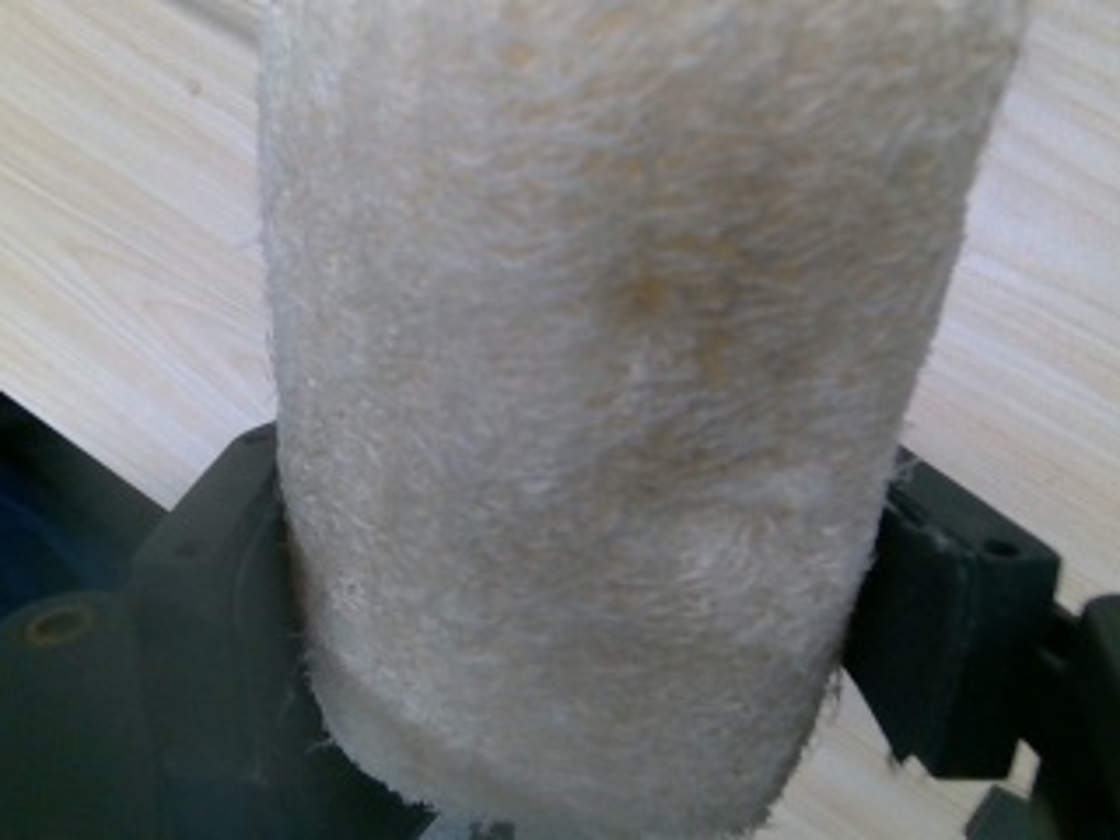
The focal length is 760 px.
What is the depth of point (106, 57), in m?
0.279
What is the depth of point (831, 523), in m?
0.064
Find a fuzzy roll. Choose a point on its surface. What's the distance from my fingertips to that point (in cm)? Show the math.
Where the fingertips would meet: at (545, 463), depth ≈ 11.2 cm
Fuzzy roll: at (621, 404), depth ≈ 5.5 cm
Forward = object depth - fingertip depth = 5.5 - 11.2 = -5.7 cm
Right of the fingertips ≈ 0.1 cm
Down from the fingertips ≈ -0.8 cm
Total distance = √(forward² + right² + down²) = √((-5.7)² + 0.1² + (-0.8)²) = 5.8 cm
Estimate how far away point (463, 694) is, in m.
0.070
